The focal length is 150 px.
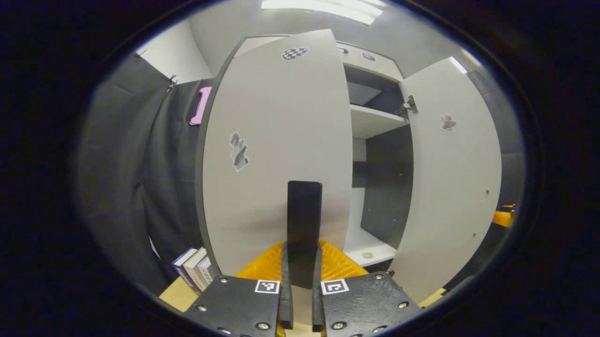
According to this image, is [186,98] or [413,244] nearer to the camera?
[413,244]

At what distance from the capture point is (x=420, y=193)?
311mm

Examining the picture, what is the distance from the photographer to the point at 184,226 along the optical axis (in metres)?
0.672

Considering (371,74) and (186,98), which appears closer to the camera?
(371,74)

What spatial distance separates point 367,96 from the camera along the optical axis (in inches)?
19.18

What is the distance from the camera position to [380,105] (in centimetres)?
46.1

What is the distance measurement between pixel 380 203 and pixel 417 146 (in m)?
0.281

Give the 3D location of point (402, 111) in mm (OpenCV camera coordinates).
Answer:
(331, -215, 351)

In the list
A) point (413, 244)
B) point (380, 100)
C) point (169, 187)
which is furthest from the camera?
point (169, 187)

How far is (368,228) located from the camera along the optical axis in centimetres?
54.7

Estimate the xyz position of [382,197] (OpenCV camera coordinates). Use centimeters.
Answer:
(31.7, 11.3, 48.8)

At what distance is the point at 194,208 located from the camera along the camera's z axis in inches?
27.38

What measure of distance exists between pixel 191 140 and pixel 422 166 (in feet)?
3.466

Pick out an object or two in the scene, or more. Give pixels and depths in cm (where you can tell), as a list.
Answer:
- wooden floor (178, 295)
- gray sticker (239, 150)
- shoe cabinet (375, 121): 36.9 cm

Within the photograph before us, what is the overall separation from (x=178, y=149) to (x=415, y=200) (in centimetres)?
112.9

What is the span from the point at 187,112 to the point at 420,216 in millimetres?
1250

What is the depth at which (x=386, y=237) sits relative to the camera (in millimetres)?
432

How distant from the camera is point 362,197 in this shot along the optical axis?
605 mm
